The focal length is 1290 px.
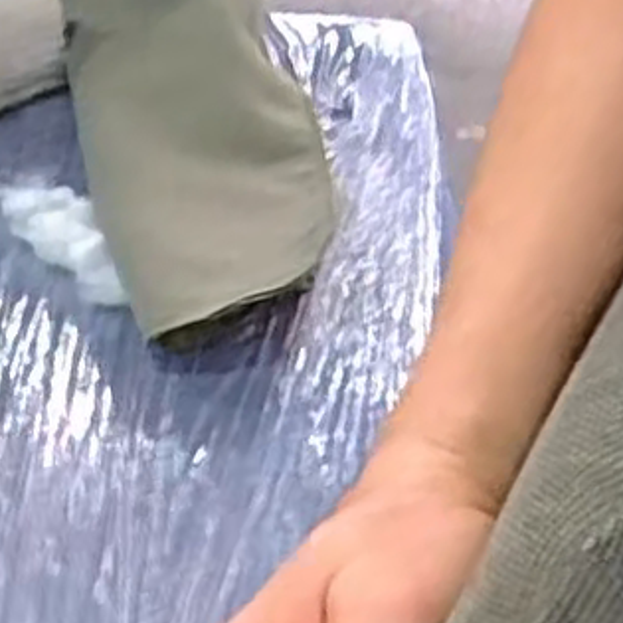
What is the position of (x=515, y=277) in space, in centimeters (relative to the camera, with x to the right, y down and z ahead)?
(6.3, -1.1, 40.5)

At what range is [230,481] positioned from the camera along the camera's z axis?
0.815 metres

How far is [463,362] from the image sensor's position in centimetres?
39.5

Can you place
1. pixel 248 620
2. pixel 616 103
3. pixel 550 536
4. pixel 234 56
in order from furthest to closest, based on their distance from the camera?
pixel 234 56
pixel 616 103
pixel 248 620
pixel 550 536

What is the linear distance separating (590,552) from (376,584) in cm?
8.2

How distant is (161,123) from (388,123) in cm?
22.6

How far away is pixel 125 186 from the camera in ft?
3.152

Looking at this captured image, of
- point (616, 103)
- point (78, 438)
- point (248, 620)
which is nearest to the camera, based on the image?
point (248, 620)

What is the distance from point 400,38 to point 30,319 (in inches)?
20.92

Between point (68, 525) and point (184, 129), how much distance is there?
372mm

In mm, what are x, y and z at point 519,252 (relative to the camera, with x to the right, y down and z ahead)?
(65, -19, 407)

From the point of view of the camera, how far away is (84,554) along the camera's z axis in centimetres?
76.5

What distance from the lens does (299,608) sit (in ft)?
1.184

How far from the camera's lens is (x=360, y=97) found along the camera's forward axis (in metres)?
1.165

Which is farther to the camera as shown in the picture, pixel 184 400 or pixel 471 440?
pixel 184 400

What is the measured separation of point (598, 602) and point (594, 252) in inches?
6.09

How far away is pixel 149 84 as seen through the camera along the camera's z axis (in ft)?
3.468

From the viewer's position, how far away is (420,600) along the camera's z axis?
341 millimetres

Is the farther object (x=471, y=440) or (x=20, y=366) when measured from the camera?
(x=20, y=366)

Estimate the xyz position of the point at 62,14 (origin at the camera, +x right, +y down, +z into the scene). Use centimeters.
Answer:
(-21.0, -25.0, 107.0)

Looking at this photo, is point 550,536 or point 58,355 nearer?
point 550,536

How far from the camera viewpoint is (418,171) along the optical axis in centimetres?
109.1

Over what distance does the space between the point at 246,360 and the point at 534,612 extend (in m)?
0.615
